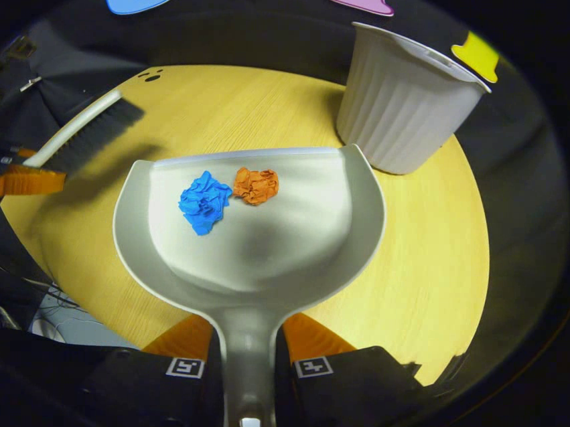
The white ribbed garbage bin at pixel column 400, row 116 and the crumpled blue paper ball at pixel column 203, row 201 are 0.221 metres apart.
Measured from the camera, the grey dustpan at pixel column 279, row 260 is 0.154 metres away.
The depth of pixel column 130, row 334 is 0.144 metres.
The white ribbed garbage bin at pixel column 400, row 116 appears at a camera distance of 0.185 metres.
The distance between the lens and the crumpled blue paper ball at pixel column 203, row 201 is 0.165 metres.
